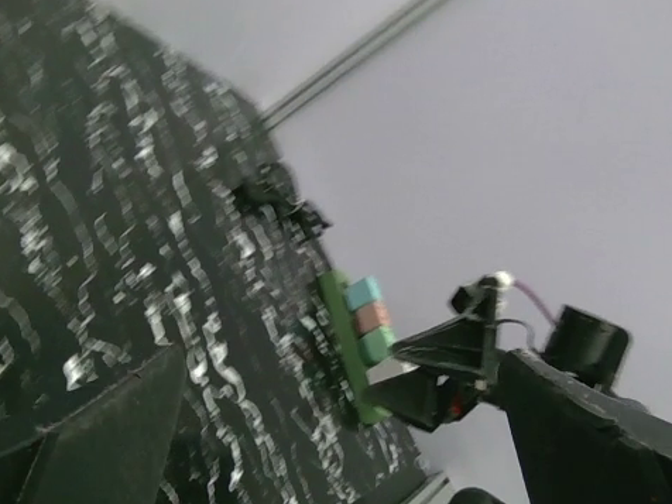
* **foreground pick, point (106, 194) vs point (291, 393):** point (106, 194)
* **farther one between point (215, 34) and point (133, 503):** point (215, 34)
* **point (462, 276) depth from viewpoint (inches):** 35.5
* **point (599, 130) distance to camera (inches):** 32.9
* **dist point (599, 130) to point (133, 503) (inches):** 34.6
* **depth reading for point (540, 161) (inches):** 34.2
